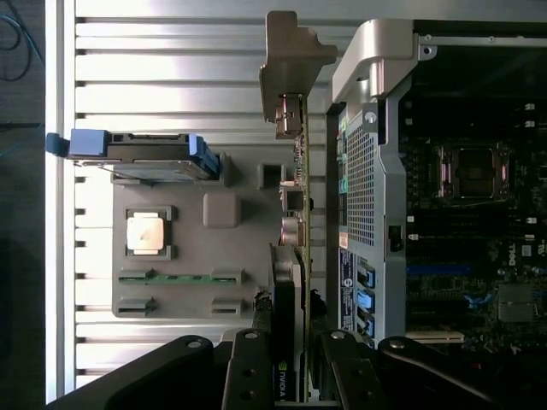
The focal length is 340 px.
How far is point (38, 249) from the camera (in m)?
1.301
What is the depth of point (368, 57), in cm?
26.0
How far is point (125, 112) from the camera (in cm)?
42.0
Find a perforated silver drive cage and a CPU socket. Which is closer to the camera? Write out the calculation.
Perforated silver drive cage: pixel (396, 59), depth ≈ 25.7 cm
CPU socket: pixel (473, 170), depth ≈ 40.6 cm
Depths: 25.7 < 40.6
Closer: perforated silver drive cage
